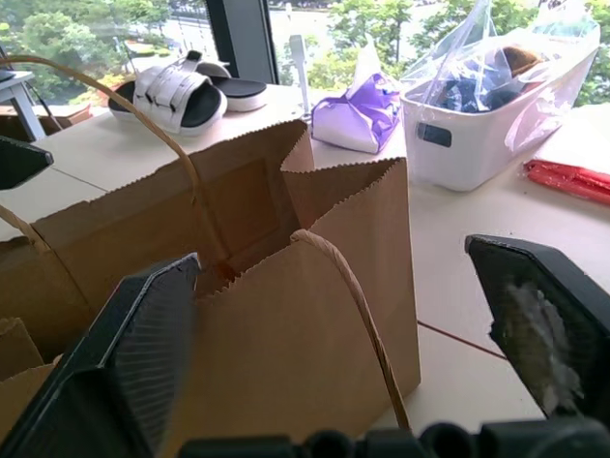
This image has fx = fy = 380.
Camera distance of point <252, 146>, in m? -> Maybe 0.204 m.
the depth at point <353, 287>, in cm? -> 12.0 cm or so.
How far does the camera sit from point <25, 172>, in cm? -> The camera is 18.2 cm from point <25, 172>.
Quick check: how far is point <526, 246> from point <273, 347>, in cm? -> Somewhere around 7.5 cm.
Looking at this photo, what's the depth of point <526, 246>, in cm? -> 7.8 cm.
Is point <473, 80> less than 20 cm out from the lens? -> Nope
